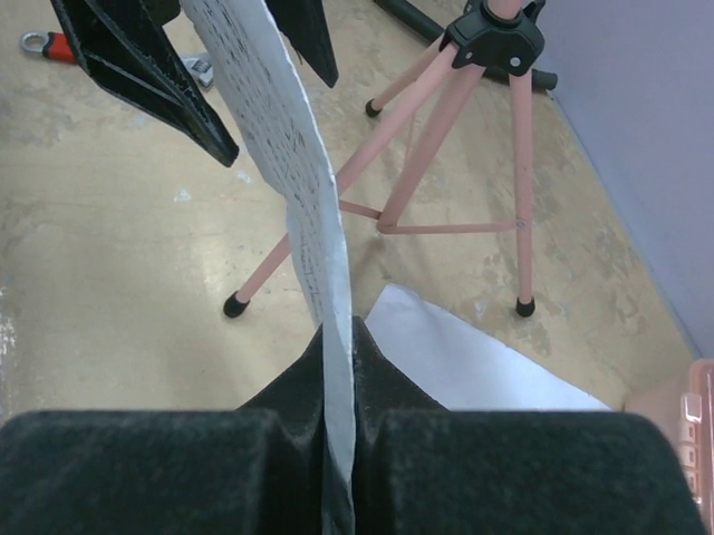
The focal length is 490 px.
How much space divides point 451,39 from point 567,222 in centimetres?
38.7

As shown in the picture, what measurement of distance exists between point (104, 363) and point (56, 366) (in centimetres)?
3.9

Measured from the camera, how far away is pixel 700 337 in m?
0.569

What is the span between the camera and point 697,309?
1.869ft

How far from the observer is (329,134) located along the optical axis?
587 mm

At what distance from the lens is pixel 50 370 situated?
414mm

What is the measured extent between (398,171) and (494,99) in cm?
20.0

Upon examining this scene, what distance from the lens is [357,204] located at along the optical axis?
53.7 cm

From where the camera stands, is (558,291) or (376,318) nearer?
(376,318)

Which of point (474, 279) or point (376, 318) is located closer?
point (376, 318)

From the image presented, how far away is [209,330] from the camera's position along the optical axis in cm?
45.9

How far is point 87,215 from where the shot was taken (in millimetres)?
480

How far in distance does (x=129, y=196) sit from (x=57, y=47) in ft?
0.677

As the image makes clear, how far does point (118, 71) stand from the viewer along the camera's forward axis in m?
0.225

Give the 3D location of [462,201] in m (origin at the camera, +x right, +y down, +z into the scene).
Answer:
(0.126, -0.080, 0.586)

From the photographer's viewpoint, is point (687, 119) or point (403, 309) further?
point (687, 119)

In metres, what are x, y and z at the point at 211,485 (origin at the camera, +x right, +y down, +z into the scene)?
(-0.009, 0.014, 0.030)

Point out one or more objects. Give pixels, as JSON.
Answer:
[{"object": "red-handled wrench", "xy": [55, 47]}, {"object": "white sheet-music page", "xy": [307, 167]}]
